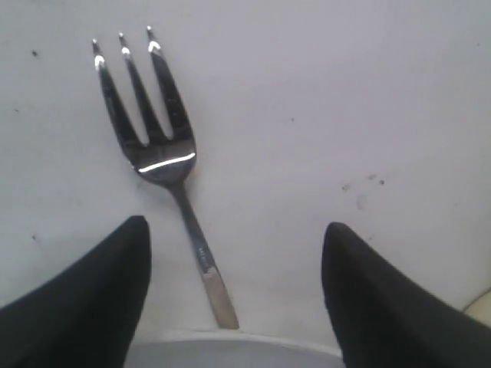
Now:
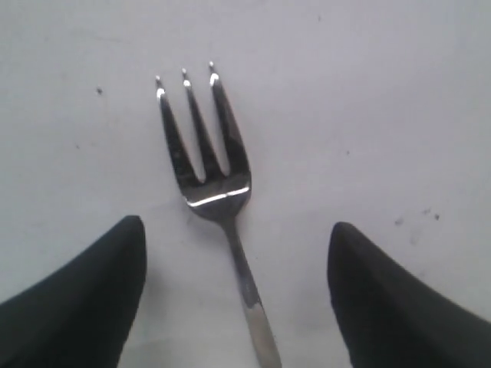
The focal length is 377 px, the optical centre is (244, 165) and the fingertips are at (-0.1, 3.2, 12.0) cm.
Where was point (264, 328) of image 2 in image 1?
[221, 292]
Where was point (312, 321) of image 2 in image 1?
[267, 282]
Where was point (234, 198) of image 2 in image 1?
[180, 164]
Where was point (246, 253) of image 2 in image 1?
[199, 220]
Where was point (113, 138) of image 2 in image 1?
[52, 101]
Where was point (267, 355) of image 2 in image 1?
[224, 315]
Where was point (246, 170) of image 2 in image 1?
[190, 137]
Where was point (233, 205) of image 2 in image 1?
[180, 171]
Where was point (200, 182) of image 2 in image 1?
[143, 146]
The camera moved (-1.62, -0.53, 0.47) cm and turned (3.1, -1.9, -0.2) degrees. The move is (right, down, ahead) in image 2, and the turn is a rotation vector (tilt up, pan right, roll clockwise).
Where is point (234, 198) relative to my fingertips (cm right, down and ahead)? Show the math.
Match in image 1: (180, 164)
Lens distortion: small
With the camera's turn undone = (180, 164) rotated by (-3.1, 1.9, 0.2) degrees = (193, 184)
Parallax in x = 193 - 234 = -41 px
Pixels from centre = 193 - 244 = -51 px
Depth = (focal length * move right - pixels from centre * move ahead) / parallax = (377 * (-1.62) - (-51) * 0.47) / (-41) = (-610.74 - (-23.97)) / (-41) = -586.77 / (-41) = 14.3 cm
Right of the camera = (x - centre x) * depth / focal length = (234 - 244) * 14.3 / 377 = -0.4 cm
Down from the camera = (y - centre y) * depth / focal length = (198 - 165) * 14.3 / 377 = 1.3 cm
From the fingertips = (right, down, depth) - fingertips = (-0.4, 1.3, 14.3) - (-0.1, 3.2, 12.0) = (-0.3, -1.9, 2.3) cm
Between the fingers? no
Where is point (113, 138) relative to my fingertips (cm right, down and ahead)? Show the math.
Match in image 1: (52, 101)
Lens distortion: small
With the camera's turn undone = (52, 101) rotated by (-3.1, 1.9, 0.2) degrees = (69, 122)
Parallax in x = 69 - 113 = -44 px
Pixels from centre = 69 - 244 = -175 px
Depth = (focal length * move right - pixels from centre * move ahead) / parallax = (377 * (-1.62) - (-175) * 0.47) / (-44) = (-610.74 - (-82.25)) / (-44) = -528.49 / (-44) = 12.0 cm
Right of the camera = (x - centre x) * depth / focal length = (113 - 244) * 12.0 / 377 = -4.2 cm
Down from the camera = (y - centre y) * depth / focal length = (138 - 165) * 12.0 / 377 = -0.9 cm
From the fingertips = (right, down, depth) - fingertips = (-4.2, -0.9, 12.0) - (-0.1, 3.2, 12.0) = (-4.1, -4.1, 0.0) cm
Between the fingers? no
